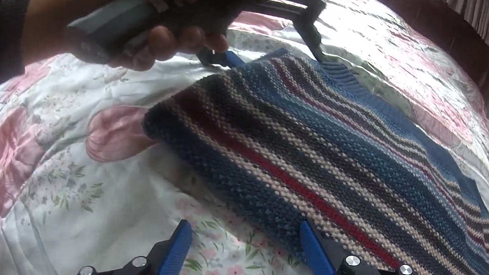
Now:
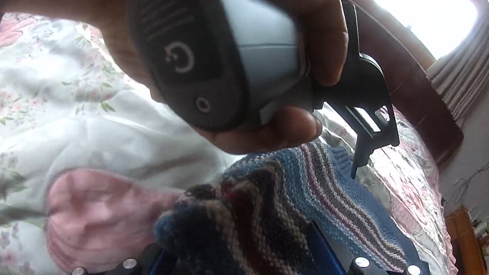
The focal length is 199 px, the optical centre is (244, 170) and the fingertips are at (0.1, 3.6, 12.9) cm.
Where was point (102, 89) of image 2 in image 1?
[119, 72]
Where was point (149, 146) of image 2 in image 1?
[149, 87]
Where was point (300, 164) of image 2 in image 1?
[269, 70]
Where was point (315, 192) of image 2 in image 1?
[294, 91]
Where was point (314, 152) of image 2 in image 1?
[290, 62]
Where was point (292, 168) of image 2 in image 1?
[256, 72]
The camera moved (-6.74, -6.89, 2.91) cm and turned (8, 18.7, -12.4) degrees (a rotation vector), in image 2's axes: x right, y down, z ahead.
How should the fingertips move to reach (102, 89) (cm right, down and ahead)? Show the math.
Match in image 1: (119, 72)
Lens distortion: too large to triangulate
Estimated depth: about 11.3 cm
Right of the camera: about -10.9 cm
Down from the camera: about -6.2 cm
Offset = (right, down, depth) - fingertips = (-10.9, -6.2, 11.3) - (0.1, 3.6, 12.9) = (-11.0, -9.8, -1.6) cm
Between the fingers? no
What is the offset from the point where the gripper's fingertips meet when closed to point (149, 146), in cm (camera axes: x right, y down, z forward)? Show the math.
Match in image 1: (149, 87)
Lens distortion: too large to triangulate
Estimated depth: about 11.4 cm
Right of the camera: about -6.0 cm
Down from the camera: about -1.5 cm
Offset = (right, down, depth) - fingertips = (-6.0, -1.5, 11.4) - (0.1, 3.6, 12.9) = (-6.1, -5.1, -1.5) cm
Between the fingers? no
